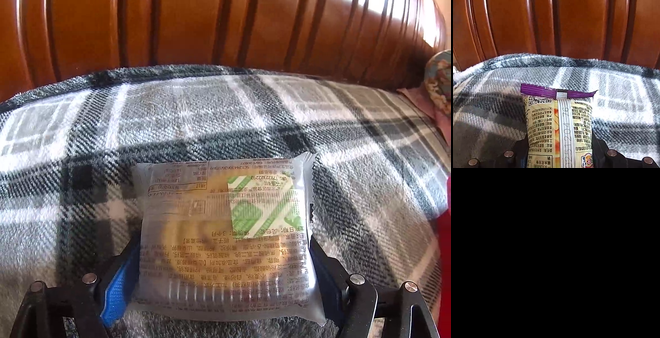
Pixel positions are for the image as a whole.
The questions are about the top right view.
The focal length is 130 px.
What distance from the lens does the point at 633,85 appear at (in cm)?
22.2

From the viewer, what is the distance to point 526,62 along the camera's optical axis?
0.876 ft

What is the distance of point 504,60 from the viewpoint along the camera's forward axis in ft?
0.89

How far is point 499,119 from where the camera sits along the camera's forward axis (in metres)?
0.16

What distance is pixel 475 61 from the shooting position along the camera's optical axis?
281 millimetres

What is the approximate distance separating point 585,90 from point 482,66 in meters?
0.24

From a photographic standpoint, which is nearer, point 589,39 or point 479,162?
point 479,162

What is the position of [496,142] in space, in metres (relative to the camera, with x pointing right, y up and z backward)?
(-0.077, -0.072, -0.135)

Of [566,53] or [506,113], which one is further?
[566,53]

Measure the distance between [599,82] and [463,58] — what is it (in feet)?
1.15

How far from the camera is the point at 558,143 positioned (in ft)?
0.25

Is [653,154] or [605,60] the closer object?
[653,154]

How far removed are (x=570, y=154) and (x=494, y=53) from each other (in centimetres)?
28.6

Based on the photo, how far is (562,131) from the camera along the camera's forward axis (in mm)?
80

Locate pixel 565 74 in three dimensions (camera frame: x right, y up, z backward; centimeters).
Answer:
(1.7, 2.0, -24.5)

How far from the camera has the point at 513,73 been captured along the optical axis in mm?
249

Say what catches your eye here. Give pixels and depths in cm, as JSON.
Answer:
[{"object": "plaid blanket", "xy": [482, 115], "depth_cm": 16.5}, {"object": "yellow-purple snack bag", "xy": [560, 140], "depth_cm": 7.7}]

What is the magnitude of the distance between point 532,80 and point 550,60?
0.222 feet
